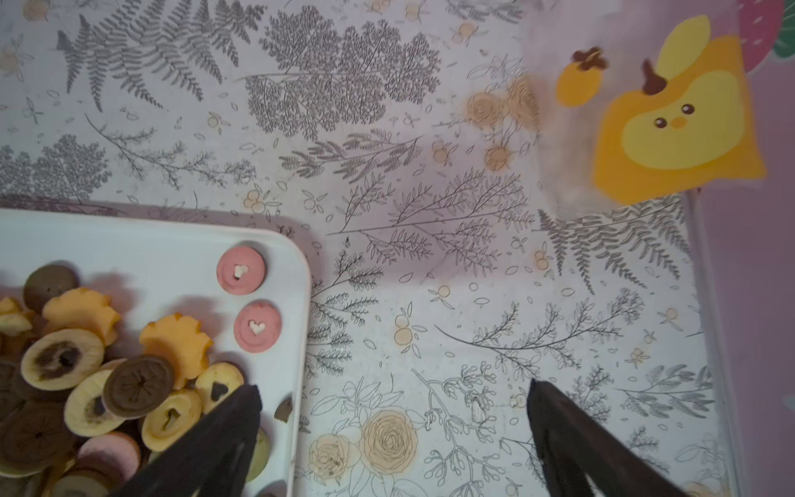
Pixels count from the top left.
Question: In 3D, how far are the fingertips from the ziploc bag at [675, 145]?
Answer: about 7.7 in

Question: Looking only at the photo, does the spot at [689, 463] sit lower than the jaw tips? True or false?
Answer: true

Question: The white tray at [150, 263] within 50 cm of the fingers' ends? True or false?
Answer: true

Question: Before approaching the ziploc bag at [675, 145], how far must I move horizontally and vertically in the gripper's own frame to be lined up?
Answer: right by 6.2 in, then up by 2.5 in

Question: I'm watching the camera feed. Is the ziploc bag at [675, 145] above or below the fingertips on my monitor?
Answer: above

